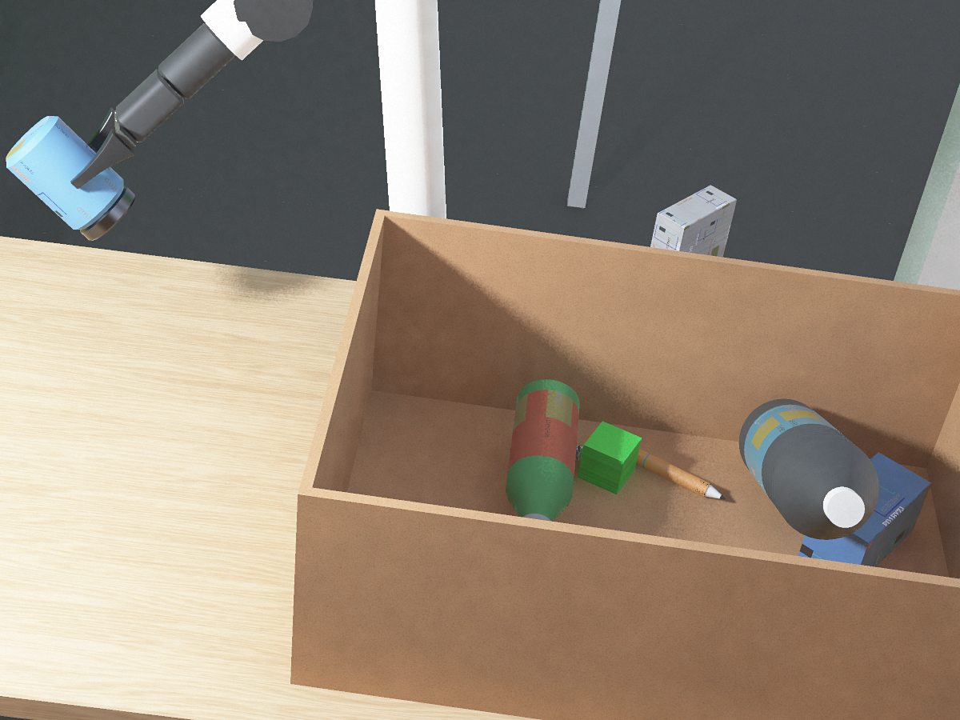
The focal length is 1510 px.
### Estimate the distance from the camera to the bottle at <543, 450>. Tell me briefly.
The depth at the bottle at <543, 450> is 139cm.

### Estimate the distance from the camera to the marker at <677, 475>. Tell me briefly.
The depth at the marker at <677, 475> is 150cm.

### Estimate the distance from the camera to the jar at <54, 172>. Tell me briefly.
The depth at the jar at <54, 172> is 142cm.

